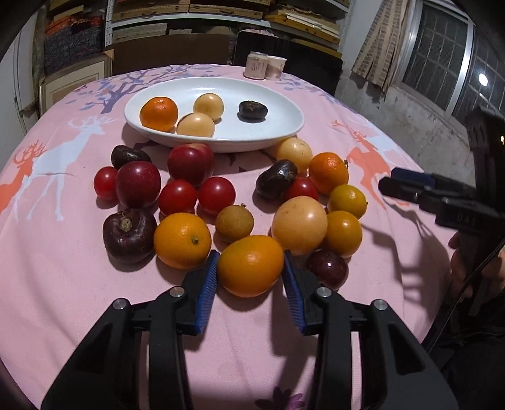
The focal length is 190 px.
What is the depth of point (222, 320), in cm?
10.0
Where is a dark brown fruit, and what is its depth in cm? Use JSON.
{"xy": [128, 231], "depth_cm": 10.6}
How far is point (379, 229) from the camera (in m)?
0.17
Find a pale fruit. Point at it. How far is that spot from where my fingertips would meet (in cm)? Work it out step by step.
Where the fingertips would meet: at (249, 258), depth ≈ 13.1 cm
Pale fruit: at (300, 221), depth ≈ 12.1 cm
Ahead = object depth - fingertip depth = 12.1 - 13.1 = -1.0 cm
Right of the fingertips ≈ 3.3 cm
Down from the fingertips ≈ -2.6 cm
Straight-line distance = √(ahead² + right² + down²) = √((-1.0)² + 3.3² + (-2.6)²) = 4.3 cm
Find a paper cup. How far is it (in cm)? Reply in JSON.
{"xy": [276, 63], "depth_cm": 48.5}
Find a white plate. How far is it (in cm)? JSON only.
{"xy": [276, 127], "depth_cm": 26.3}
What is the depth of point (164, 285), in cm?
10.8
